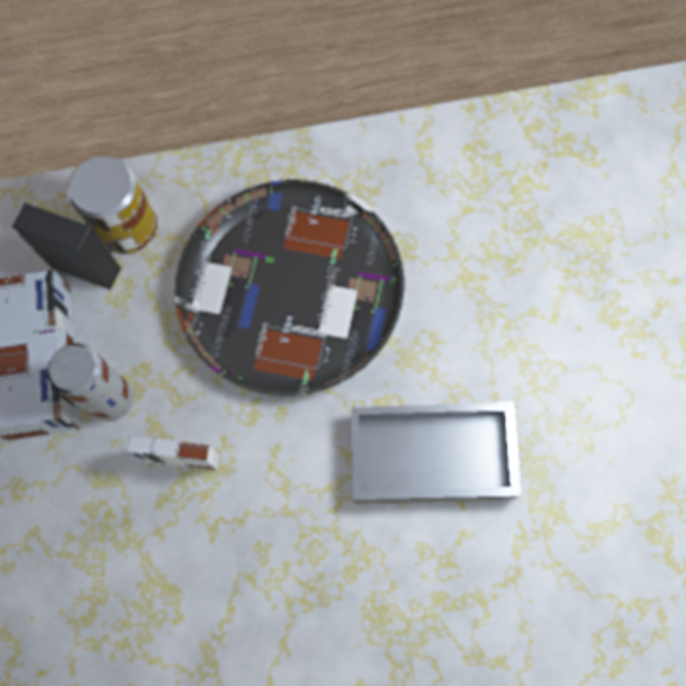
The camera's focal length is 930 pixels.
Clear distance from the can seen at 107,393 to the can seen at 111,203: 14.6 centimetres
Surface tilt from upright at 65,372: 90 degrees
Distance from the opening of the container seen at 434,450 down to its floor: 3.0 centimetres
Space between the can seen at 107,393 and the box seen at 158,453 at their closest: 4.1 centimetres
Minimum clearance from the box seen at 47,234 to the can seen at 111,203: 1.3 centimetres
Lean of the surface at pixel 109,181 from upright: 90 degrees
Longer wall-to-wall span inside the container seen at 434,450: 15.7 centimetres
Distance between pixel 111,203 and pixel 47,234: 7.4 centimetres
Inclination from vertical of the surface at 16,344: 90 degrees
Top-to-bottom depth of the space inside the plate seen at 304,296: 2.2 centimetres
